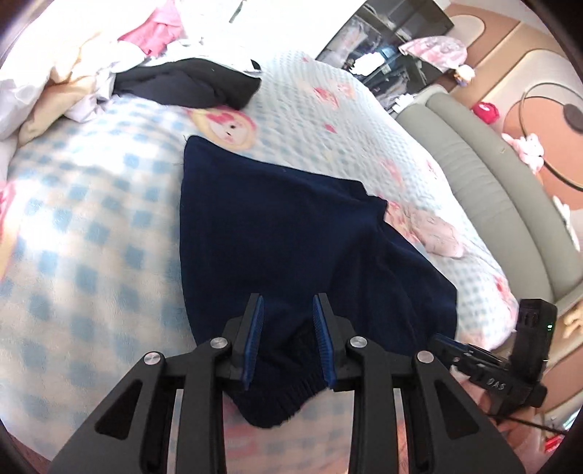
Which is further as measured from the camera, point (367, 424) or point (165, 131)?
point (165, 131)

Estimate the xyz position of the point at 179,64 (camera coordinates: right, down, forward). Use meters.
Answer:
(-0.148, -0.251, 0.220)

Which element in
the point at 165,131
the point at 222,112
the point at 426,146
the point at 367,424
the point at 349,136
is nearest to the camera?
the point at 367,424

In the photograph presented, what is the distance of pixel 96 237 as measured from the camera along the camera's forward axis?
0.365 feet

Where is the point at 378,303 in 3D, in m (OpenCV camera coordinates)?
(0.097, 0.064, 0.212)

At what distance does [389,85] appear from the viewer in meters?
1.640

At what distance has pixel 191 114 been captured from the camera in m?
0.243

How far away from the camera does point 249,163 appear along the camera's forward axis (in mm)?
226

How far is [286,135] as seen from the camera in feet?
1.126

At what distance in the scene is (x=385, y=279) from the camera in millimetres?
231

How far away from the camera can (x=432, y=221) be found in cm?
49.9

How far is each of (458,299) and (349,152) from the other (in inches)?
16.05

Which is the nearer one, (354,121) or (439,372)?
(439,372)

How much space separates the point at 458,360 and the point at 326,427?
13.7 cm

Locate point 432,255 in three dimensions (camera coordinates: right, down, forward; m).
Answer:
(0.323, 0.029, 0.413)

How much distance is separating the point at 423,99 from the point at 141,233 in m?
1.757

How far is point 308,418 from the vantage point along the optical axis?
0.417ft

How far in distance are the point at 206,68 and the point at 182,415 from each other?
0.377m

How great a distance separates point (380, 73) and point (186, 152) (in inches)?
88.98

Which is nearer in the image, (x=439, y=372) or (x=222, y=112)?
(x=439, y=372)

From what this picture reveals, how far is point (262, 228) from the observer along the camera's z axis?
19.1 cm

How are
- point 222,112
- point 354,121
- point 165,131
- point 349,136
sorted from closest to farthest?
point 165,131 < point 222,112 < point 349,136 < point 354,121

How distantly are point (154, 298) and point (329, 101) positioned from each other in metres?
0.829
